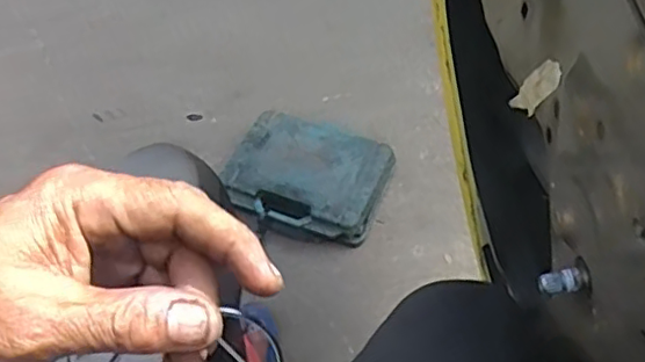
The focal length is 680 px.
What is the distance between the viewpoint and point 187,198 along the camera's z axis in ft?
0.82

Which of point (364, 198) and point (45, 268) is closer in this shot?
point (45, 268)

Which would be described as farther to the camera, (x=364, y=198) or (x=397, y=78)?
(x=397, y=78)

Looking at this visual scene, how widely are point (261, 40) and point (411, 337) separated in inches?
38.82

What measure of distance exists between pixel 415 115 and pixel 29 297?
3.246ft

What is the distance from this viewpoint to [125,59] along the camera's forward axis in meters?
1.34

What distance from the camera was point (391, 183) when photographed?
3.620 feet

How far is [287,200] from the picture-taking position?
104.2 cm

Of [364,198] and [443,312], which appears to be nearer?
[443,312]

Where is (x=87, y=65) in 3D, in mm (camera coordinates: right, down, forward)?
(-460, -226, 1338)

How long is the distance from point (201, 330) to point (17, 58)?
1247 millimetres

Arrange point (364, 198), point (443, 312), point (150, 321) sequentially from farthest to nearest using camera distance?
1. point (364, 198)
2. point (443, 312)
3. point (150, 321)

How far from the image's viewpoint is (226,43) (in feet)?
4.49

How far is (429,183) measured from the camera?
3.621 feet

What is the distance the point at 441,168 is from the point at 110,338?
0.92 m

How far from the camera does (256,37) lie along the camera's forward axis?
137.5cm

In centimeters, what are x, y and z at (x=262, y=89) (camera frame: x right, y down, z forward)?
(-11.5, -17.5, 131.4)

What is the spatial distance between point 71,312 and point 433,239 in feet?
2.86

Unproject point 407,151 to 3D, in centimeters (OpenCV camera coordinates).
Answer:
(14.2, -4.9, 113.4)

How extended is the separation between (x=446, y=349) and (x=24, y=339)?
0.32 m

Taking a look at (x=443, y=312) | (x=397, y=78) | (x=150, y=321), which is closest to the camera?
(x=150, y=321)

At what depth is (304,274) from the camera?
1055mm

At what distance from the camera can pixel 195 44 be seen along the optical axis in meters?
1.35
